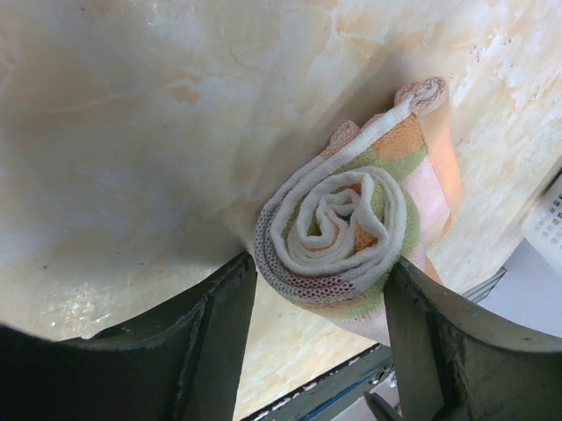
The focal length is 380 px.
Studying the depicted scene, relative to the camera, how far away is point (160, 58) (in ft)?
0.284

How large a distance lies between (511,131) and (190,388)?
27.7cm

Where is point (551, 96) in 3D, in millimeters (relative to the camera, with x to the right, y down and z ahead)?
(210, -89, 274)

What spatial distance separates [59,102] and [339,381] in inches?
14.27

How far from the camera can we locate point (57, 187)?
0.297ft

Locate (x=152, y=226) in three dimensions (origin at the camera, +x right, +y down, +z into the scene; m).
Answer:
(-0.037, 0.005, 0.114)

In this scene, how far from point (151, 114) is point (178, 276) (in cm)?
6.1

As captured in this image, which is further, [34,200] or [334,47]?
[334,47]

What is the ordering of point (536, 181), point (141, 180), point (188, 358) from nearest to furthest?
point (188, 358) → point (141, 180) → point (536, 181)

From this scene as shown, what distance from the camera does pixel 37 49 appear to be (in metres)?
0.073

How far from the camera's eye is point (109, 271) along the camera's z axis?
0.115 m

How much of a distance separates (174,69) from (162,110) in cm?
1.0

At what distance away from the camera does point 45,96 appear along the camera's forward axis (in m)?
0.078

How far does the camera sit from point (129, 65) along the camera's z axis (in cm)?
8.4

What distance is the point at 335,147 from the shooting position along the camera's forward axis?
135 mm

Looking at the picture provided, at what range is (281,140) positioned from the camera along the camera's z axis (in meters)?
0.125

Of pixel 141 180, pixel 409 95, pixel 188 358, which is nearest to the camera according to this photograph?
pixel 188 358

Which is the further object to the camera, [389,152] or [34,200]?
[389,152]

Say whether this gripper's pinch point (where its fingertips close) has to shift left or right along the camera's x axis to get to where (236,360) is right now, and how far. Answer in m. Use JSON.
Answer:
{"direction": "left", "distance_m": 0.028}

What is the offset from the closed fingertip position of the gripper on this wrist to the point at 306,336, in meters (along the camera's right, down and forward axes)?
(0.003, 0.062, 0.096)

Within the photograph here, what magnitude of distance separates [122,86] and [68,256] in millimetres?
48

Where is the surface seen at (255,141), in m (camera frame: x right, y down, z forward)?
(-0.008, -0.021, 0.118)

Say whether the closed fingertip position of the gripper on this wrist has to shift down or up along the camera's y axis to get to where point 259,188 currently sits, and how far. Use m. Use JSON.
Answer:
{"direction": "up", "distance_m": 0.027}

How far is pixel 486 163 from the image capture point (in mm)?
267

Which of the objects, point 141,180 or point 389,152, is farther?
point 389,152

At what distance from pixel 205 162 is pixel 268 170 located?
25 millimetres

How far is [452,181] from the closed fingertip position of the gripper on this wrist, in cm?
7.9
